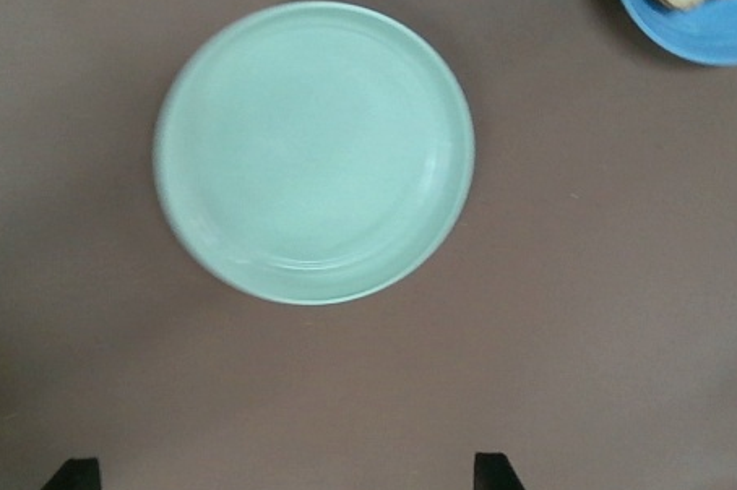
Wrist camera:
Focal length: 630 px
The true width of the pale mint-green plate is 207 millimetres.
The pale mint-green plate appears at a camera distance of 417 millimetres.
